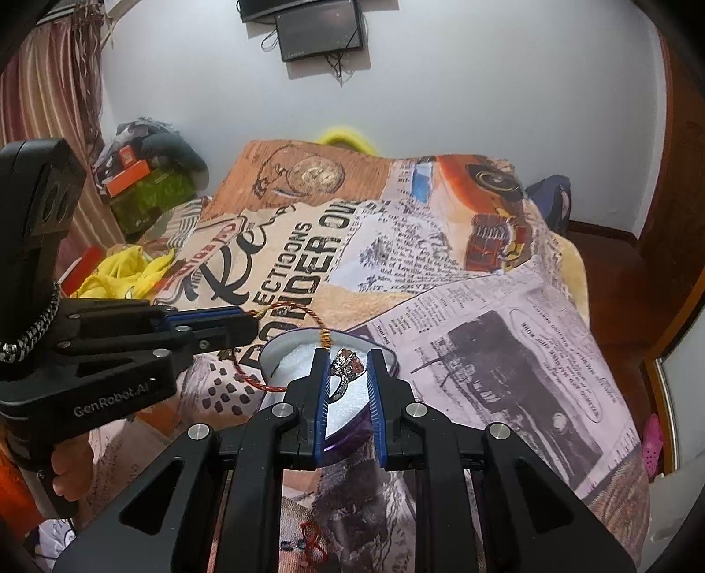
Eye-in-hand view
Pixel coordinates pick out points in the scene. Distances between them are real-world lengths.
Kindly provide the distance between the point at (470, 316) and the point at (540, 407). 4.1 inches
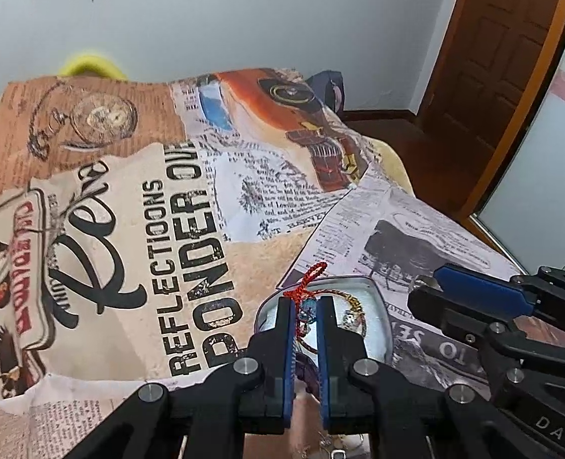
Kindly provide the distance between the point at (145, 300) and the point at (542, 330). 15.7 inches
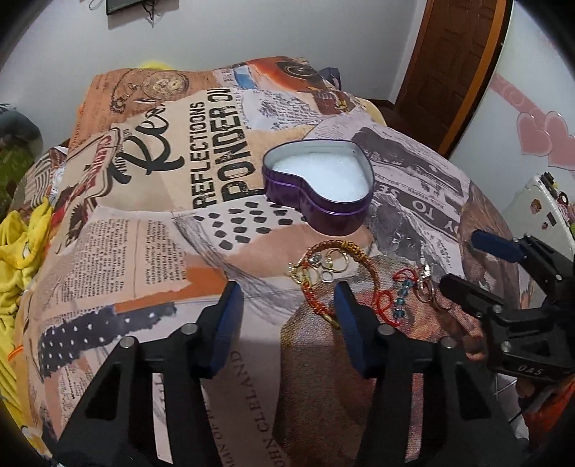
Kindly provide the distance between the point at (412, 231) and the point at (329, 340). 4.9 inches
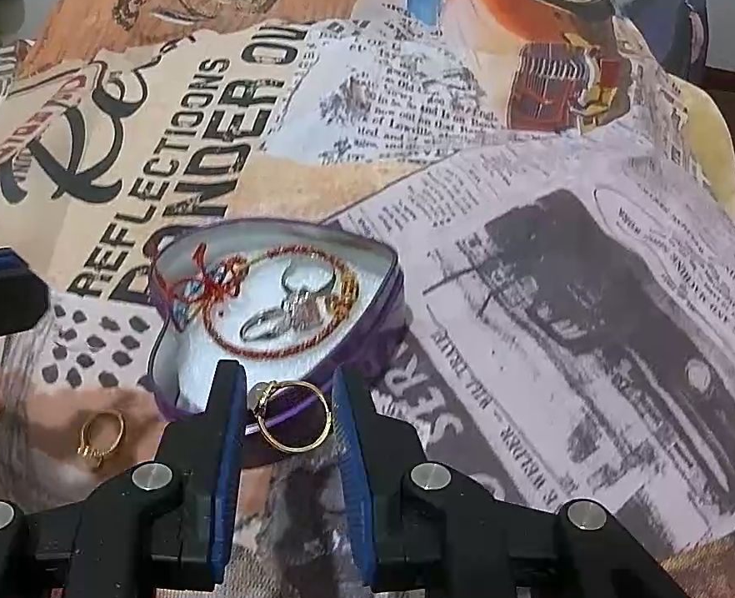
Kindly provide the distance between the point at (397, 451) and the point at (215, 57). 13.5 inches
